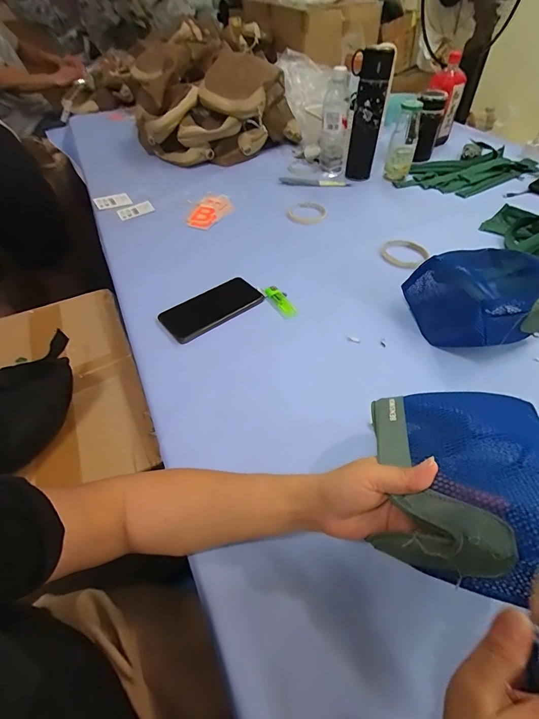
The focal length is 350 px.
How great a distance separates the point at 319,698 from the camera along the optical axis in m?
0.273

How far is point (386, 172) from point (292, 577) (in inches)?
37.13

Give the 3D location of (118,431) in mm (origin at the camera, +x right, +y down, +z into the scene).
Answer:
(-211, 100, 488)

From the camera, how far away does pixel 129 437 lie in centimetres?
48.1

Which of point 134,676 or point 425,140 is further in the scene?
point 425,140

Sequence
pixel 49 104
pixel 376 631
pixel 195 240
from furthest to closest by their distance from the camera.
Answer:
1. pixel 49 104
2. pixel 195 240
3. pixel 376 631

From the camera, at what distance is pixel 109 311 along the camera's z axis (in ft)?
2.103

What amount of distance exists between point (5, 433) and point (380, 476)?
428 millimetres

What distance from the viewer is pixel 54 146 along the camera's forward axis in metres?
1.376

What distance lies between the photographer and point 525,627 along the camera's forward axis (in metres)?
0.202

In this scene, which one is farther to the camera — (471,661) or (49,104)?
(49,104)

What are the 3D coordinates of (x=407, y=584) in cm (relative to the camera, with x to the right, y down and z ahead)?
(11.8, 19.3, 30.0)

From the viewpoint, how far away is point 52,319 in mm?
677

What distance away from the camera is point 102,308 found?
25.38 inches

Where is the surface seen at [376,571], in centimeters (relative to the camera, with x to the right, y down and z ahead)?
(9.6, 19.0, 31.2)

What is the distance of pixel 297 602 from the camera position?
31.3cm

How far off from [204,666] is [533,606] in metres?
0.366

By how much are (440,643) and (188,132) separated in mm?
1109

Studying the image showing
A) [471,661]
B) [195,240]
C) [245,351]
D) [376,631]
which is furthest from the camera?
[195,240]

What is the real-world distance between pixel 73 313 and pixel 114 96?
130.6 centimetres

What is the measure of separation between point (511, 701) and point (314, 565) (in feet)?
0.529

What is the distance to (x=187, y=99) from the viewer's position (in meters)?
0.959

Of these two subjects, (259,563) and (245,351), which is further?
(245,351)
